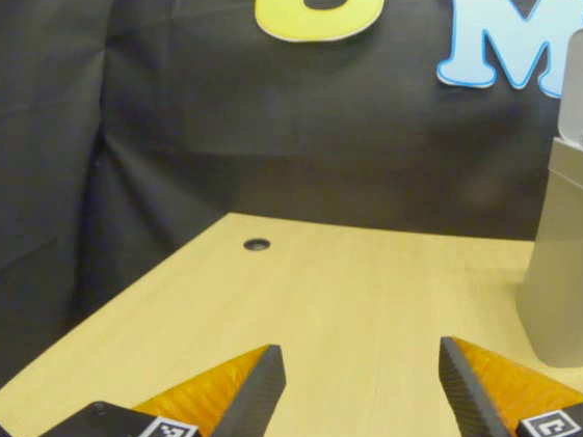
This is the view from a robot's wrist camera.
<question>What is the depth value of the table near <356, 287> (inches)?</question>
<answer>21.3 in</answer>
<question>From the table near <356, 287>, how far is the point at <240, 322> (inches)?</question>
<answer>8.1 in</answer>
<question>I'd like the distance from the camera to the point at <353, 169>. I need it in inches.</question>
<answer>29.9 in</answer>
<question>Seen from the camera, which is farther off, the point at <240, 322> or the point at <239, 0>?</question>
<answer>the point at <239, 0></answer>
